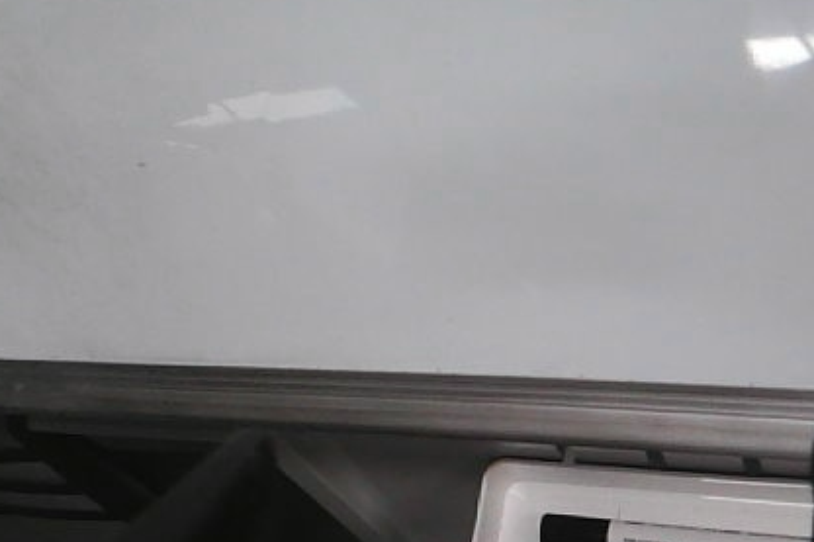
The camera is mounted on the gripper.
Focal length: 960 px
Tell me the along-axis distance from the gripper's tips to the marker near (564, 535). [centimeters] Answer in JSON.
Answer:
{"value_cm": 24.7}
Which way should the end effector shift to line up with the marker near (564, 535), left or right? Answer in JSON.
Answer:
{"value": "right"}
